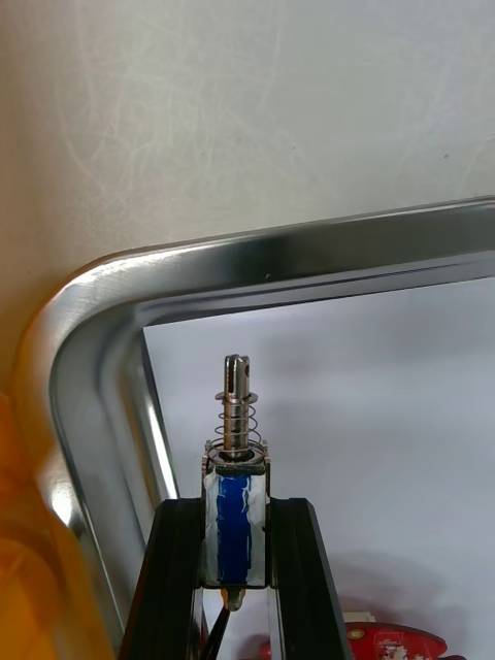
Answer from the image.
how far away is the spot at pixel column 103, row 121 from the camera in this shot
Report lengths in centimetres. 11.1cm.
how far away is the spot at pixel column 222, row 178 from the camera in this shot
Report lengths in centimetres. 11.5cm.
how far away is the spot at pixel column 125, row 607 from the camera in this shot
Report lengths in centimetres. 12.3cm.
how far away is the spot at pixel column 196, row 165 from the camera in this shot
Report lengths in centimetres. 11.4cm.
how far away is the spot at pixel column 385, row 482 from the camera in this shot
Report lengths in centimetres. 13.7cm.
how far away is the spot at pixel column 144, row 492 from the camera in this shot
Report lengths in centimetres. 13.0cm.
